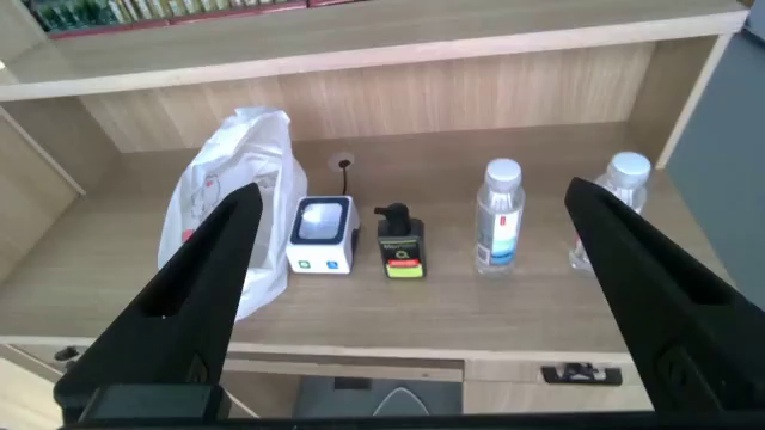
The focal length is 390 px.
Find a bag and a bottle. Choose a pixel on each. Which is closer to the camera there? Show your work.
Bag: pixel (245, 157), depth ≈ 72.4 cm
Bottle: pixel (500, 192), depth ≈ 44.3 cm
Depths: 44.3 < 72.4
Closer to the camera: bottle
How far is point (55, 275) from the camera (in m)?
0.69
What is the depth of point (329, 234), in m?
0.59
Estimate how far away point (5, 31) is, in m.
0.72
